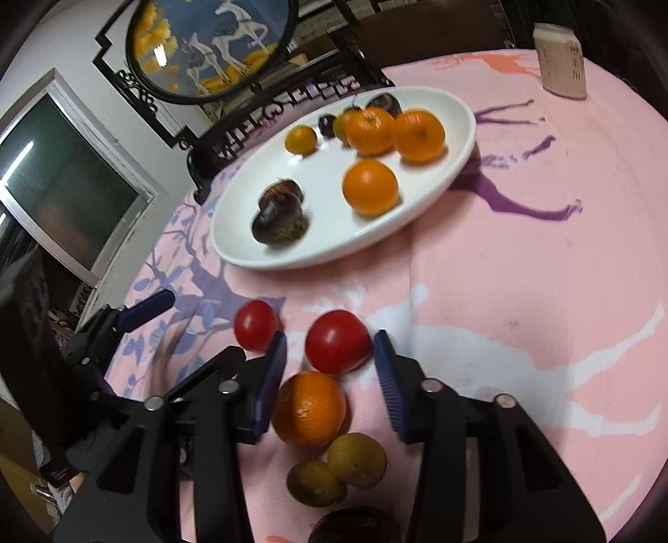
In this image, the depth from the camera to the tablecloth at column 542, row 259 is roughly 0.101 meters.
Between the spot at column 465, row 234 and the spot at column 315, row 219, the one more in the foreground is the spot at column 465, row 234.
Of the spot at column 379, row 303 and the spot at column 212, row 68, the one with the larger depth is the spot at column 212, row 68.
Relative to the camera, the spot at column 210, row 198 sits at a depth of 0.403 meters.
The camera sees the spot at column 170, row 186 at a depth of 1.094 meters.
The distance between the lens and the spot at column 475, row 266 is 0.121 meters.
